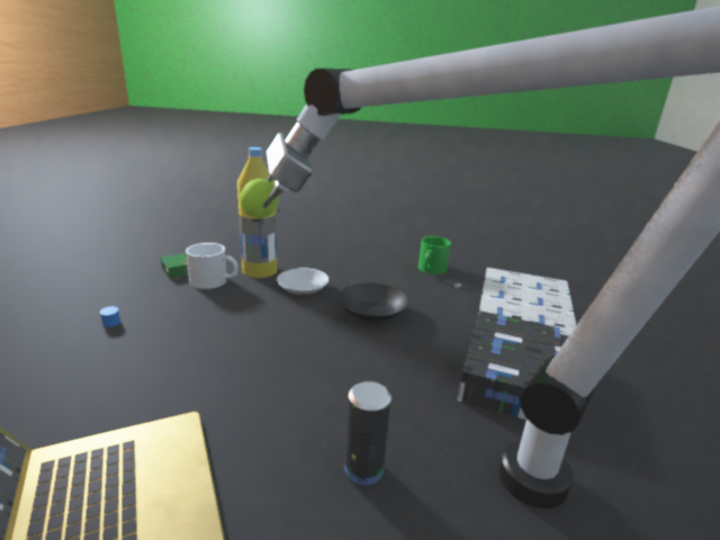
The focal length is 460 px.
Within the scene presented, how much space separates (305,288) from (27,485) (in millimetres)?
648

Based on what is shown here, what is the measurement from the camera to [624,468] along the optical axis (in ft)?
2.180

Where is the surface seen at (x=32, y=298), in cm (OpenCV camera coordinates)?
(-71.4, 6.2, 100.8)

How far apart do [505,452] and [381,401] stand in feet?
0.675

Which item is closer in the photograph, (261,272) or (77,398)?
(77,398)

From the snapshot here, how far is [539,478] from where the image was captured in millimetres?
596

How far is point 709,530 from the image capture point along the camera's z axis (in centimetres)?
58.1

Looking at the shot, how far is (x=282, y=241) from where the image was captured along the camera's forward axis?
1397 millimetres

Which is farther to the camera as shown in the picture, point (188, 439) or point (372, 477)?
point (188, 439)

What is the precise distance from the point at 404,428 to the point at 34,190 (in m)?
1.721

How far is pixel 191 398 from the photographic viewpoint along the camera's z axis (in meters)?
0.748

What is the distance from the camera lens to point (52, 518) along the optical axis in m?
0.534

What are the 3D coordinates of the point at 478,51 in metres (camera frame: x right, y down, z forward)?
(0.136, -0.250, 0.529)

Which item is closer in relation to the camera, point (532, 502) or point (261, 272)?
point (532, 502)

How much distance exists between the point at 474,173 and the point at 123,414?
2082 mm

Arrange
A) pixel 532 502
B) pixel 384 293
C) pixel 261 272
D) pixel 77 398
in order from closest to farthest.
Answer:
pixel 532 502, pixel 77 398, pixel 384 293, pixel 261 272

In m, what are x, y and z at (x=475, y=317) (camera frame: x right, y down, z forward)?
(0.258, 0.107, 1.037)

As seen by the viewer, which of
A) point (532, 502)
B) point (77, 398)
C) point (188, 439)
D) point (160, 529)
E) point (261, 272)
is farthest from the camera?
point (261, 272)

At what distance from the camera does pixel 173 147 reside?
2.601 metres

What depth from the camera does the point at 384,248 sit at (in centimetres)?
139.2

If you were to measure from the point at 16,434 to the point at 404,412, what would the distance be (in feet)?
1.864

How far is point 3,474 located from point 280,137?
0.591m

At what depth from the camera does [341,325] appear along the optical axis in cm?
97.6
